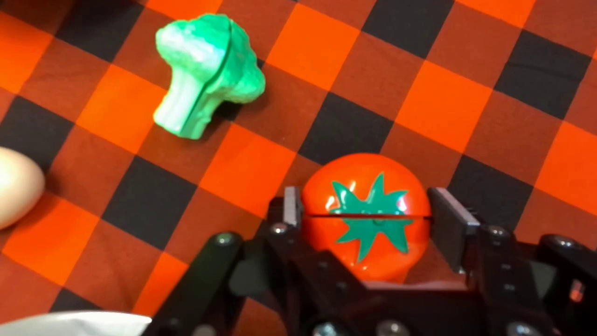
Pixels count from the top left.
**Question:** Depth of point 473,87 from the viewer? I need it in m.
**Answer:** It's roughly 0.195m from the lens.

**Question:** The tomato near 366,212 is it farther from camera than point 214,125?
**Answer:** no

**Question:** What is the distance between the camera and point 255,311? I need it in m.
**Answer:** It's 0.186m away.

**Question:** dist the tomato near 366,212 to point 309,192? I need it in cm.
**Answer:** I'd say 2.7cm.

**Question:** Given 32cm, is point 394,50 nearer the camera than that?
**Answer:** yes

